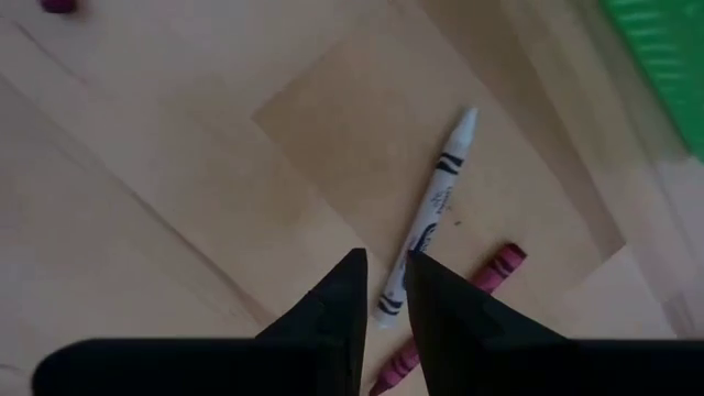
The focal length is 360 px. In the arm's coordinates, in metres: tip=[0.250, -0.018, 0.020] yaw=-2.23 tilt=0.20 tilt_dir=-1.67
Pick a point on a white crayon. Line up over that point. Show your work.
White crayon: at (429, 216)
Going straight down, the gripper lands at: (369, 228)
Error right in the image ≈ 0.023 m
Error up in the image ≈ 0.005 m
Image right, in the arm's axes = (cos(yaw), sin(yaw)) = (cos(-2.23), sin(-2.23)) = (-0.612, -0.790)
Image up, in the arm's axes = (-sin(yaw), cos(yaw)) = (0.790, -0.612)
Move = error right × image right + error up × image up = 0.023 × (-0.612, -0.790) + 0.005 × (0.790, -0.612) = (-0.010, -0.021) m
New position = tip + move = (0.250, -0.018) + (-0.010, -0.021) = (0.240, -0.039) m
Length of the move = √((-0.010)² + (-0.021)²) = 0.023 m
Lined up before moving (within 0.02 m)? 0.023 ≥ 0.02, so no
